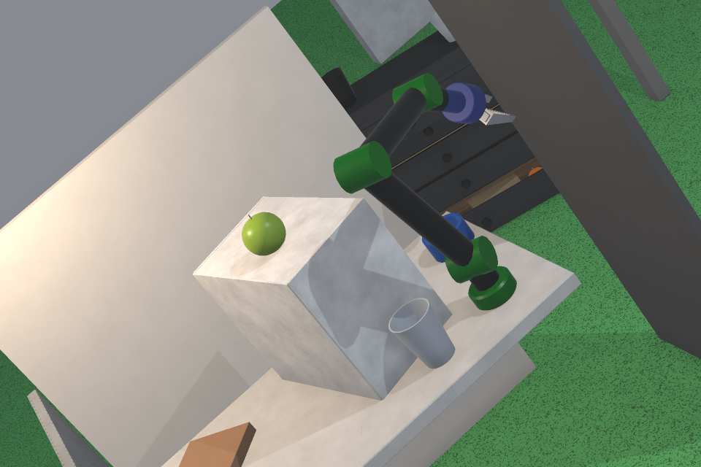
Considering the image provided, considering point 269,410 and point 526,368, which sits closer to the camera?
point 269,410

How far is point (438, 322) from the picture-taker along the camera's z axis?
250.6 centimetres

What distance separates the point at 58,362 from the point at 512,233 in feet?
4.923

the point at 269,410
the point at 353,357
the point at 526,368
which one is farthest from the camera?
the point at 526,368

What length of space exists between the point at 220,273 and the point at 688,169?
1.585 m

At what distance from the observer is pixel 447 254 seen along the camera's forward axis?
2502mm

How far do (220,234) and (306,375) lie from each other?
1.598 ft

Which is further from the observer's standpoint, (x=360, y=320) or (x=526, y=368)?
(x=526, y=368)

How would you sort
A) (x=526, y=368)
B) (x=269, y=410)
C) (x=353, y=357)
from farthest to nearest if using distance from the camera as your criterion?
1. (x=526, y=368)
2. (x=269, y=410)
3. (x=353, y=357)

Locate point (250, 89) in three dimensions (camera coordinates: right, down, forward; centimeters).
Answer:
(-21.2, -30.6, 302.6)

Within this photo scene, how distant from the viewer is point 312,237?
99.07 inches

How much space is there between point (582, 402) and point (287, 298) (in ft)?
3.388

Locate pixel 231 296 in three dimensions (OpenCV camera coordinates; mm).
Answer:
(-222, 118, 2660)

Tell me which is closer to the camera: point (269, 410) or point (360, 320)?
point (360, 320)

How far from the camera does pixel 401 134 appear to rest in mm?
2477

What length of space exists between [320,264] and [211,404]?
80.5 cm

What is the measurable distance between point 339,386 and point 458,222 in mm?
409

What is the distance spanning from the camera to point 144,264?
3026 mm

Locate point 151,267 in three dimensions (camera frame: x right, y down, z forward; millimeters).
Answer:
(-424, 72, 3034)

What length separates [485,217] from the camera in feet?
13.296

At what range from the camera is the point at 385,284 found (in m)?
2.548

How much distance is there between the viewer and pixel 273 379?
9.369 ft

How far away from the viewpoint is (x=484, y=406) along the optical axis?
342.7 cm
